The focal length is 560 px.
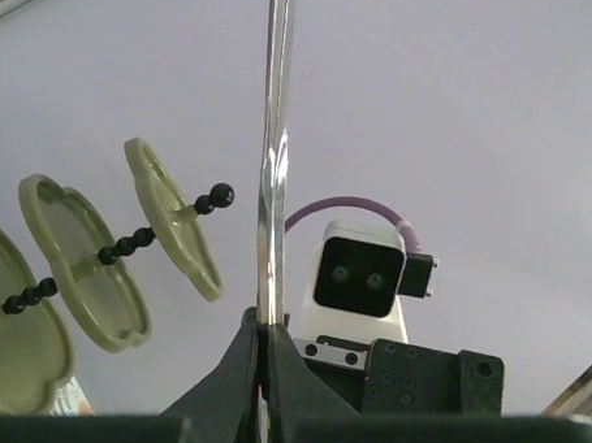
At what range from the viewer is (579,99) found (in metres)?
0.86

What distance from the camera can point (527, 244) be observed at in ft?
2.83

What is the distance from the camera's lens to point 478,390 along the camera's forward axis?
25.1cm

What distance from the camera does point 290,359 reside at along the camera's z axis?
110 millimetres

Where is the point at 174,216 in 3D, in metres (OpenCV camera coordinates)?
(-0.138, -0.005, 0.635)

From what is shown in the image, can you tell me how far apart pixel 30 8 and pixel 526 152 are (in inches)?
30.08

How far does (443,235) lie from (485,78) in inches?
9.47

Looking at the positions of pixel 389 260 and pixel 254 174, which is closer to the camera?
pixel 389 260

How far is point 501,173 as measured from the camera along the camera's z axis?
2.812 ft

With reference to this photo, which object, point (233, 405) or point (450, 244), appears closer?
point (233, 405)

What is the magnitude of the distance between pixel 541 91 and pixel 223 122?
476 mm

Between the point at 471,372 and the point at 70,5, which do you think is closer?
the point at 471,372

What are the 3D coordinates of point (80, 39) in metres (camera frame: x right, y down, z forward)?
(-0.319, -0.268, 0.827)

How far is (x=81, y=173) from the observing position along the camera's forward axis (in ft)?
2.73

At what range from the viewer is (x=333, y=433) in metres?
0.03

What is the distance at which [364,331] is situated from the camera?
0.973 ft

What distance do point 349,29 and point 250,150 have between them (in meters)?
0.23
